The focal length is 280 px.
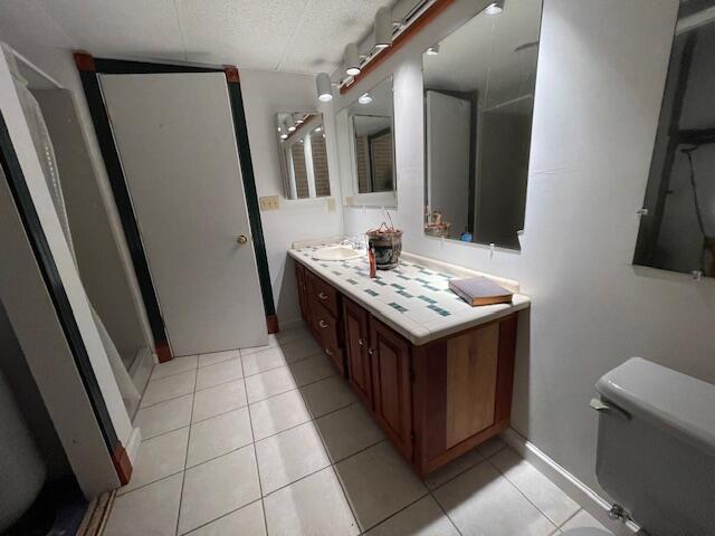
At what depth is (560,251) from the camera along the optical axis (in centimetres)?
102

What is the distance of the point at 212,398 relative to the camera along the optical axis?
1861 millimetres

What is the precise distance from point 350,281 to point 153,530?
1294mm

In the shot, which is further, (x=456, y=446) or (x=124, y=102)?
(x=124, y=102)

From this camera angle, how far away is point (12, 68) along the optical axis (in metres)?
1.14

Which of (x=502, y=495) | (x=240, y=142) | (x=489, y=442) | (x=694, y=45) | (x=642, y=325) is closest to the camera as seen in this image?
(x=694, y=45)

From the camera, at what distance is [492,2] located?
1.07 meters

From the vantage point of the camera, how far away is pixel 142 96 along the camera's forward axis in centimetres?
187

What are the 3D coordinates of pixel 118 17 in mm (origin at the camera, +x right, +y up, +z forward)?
(-1237, 1301, 1464)

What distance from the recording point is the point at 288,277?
2.65 meters

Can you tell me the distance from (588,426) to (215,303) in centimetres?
238

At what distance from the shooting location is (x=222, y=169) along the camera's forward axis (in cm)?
207

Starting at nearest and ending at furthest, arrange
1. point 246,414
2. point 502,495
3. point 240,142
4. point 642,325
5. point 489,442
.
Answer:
point 642,325 → point 502,495 → point 489,442 → point 246,414 → point 240,142

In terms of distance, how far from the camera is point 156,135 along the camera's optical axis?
194 cm

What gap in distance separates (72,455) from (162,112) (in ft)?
6.49

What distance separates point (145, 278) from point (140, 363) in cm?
64

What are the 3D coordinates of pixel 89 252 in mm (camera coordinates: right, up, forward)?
(-1859, 105, 1961)

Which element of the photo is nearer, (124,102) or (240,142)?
(124,102)

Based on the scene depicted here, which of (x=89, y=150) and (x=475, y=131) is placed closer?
(x=475, y=131)

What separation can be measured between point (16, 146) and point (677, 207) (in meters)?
2.09

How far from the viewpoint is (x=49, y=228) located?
111 cm

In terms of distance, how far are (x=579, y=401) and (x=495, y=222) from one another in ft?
2.48

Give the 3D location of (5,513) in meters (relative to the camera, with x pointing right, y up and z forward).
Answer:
(-1.20, -0.83, 0.96)
